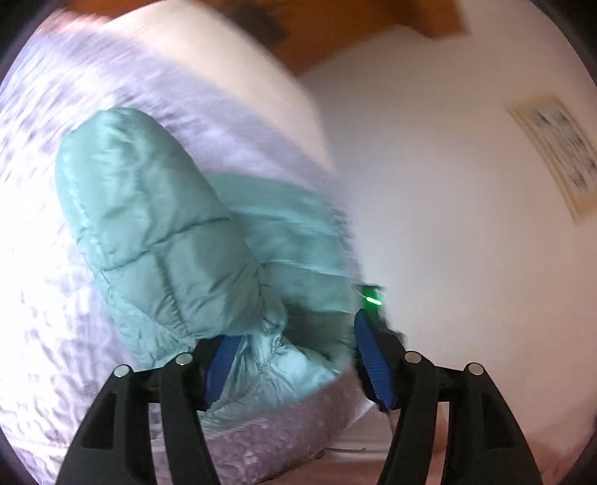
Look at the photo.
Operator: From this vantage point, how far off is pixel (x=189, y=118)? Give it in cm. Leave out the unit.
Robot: 30.4
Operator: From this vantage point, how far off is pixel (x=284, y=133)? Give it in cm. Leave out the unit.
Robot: 58.3
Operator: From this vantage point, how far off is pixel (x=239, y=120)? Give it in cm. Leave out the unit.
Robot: 41.8
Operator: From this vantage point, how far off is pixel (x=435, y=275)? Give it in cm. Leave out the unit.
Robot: 89.1
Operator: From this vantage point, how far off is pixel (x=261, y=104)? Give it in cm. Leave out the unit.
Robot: 53.6
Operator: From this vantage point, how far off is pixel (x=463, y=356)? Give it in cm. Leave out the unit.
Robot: 73.4
